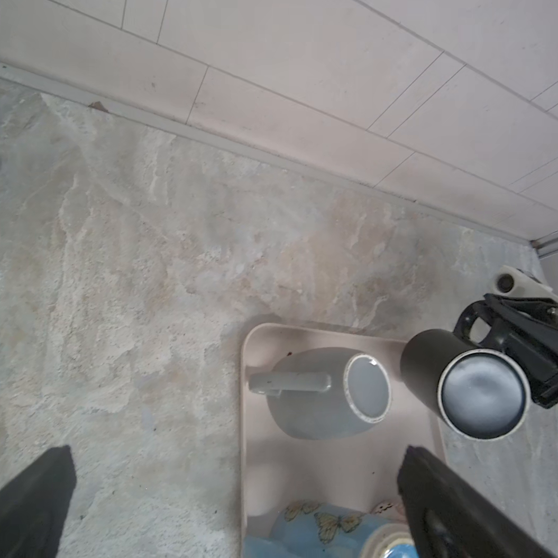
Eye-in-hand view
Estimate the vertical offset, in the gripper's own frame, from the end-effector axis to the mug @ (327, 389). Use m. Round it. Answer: down: 0.13 m
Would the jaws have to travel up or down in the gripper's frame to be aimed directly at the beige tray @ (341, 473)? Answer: down
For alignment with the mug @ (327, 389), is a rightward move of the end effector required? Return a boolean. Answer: true
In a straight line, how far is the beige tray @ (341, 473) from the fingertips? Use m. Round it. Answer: 0.34 m
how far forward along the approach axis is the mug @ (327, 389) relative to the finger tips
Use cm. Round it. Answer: 16 cm
